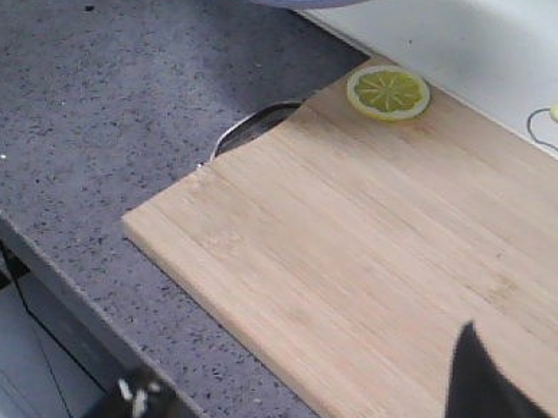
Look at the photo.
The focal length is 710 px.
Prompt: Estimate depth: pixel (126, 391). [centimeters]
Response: Around 10.1 cm.

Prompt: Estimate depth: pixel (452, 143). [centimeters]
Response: Around 47.0 cm.

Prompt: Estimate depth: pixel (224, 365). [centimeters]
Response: Around 37.3 cm.

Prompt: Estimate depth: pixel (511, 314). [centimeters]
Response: Around 38.3 cm.

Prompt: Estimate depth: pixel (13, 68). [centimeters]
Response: Around 52.3 cm.

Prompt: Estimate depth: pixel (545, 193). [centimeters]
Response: Around 44.3 cm.

